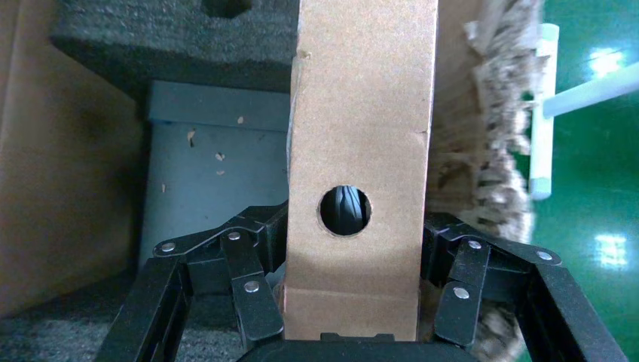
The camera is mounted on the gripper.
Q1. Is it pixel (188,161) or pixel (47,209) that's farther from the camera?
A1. pixel (188,161)

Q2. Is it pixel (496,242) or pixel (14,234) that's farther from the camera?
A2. pixel (14,234)

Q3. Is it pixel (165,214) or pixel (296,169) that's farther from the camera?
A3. pixel (165,214)

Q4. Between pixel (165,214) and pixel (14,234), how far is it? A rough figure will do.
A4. 124 millimeters

